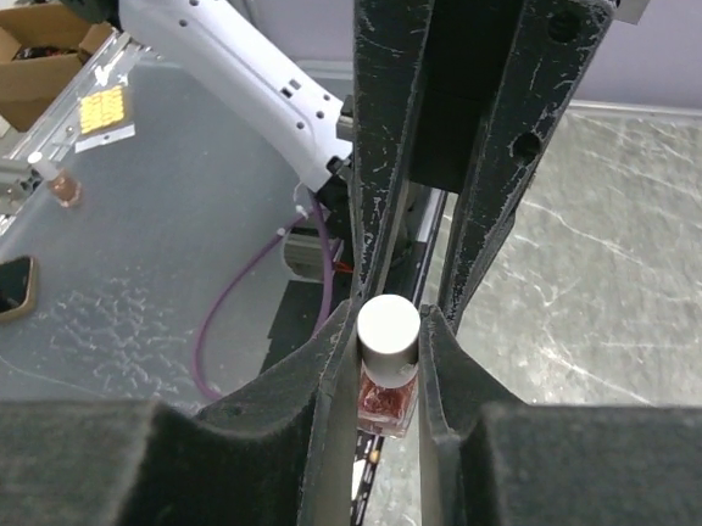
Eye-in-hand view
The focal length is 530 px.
depth at point column 246, row 186: 632 millimeters
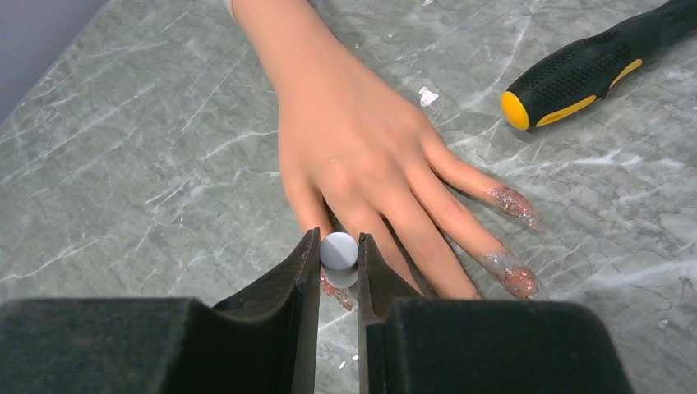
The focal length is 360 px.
depth at point column 310, row 213: 191 millimeters
